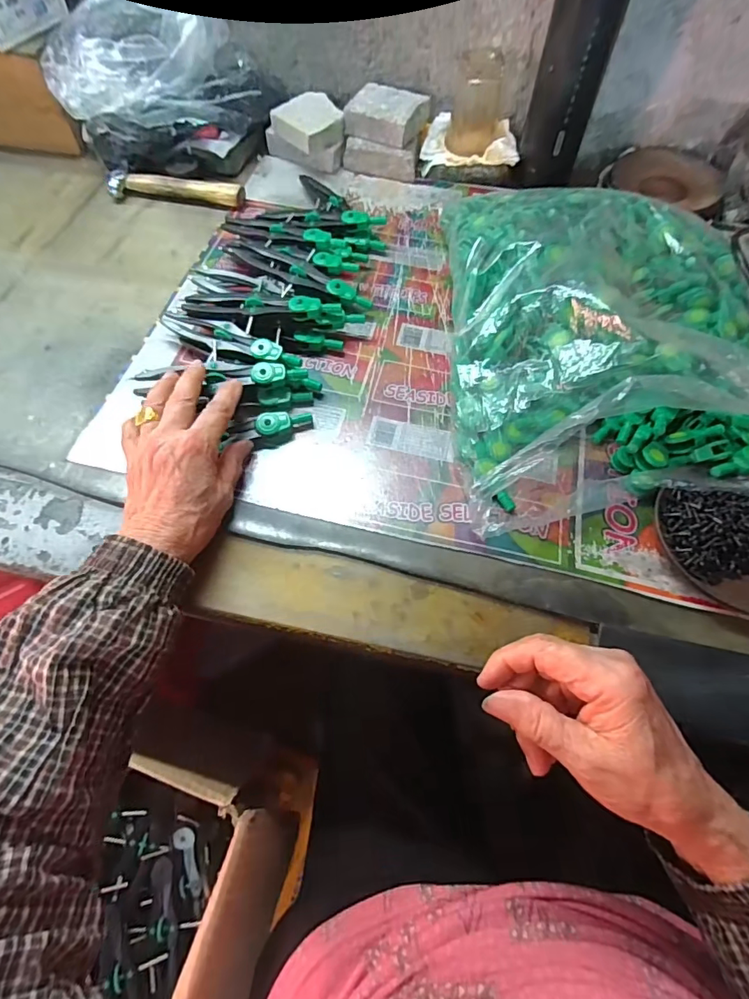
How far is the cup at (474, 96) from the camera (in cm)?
53.2
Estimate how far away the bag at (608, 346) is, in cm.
39.1
